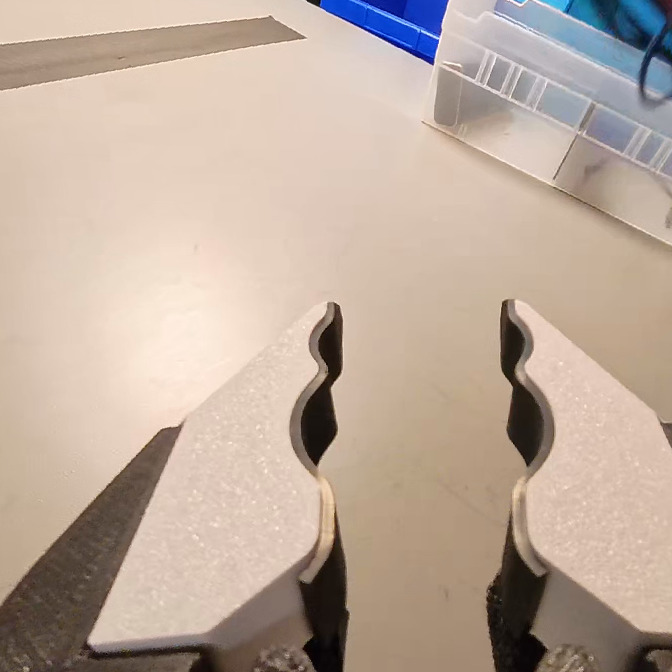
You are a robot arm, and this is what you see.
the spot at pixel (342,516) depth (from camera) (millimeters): 197
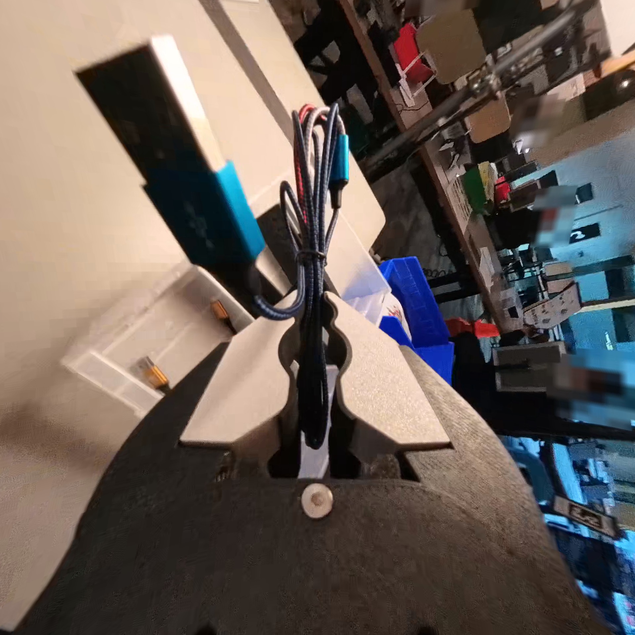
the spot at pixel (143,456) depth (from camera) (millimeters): 61
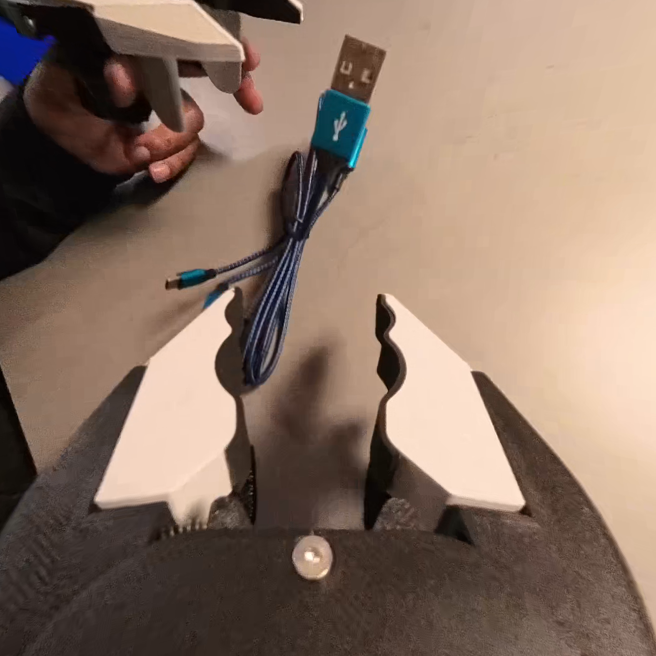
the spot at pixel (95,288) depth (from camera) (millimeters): 257
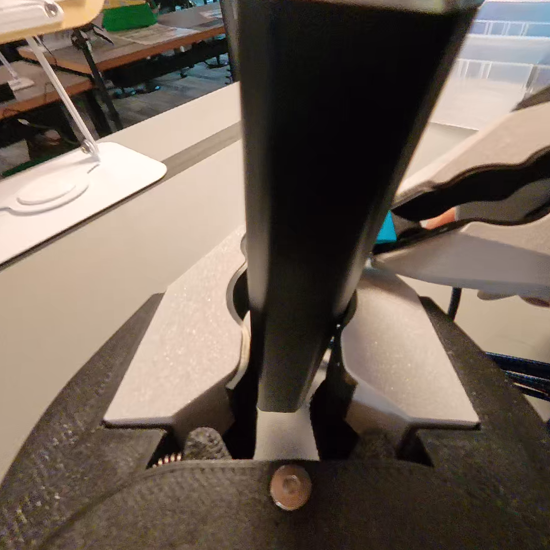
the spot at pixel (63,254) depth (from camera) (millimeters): 318
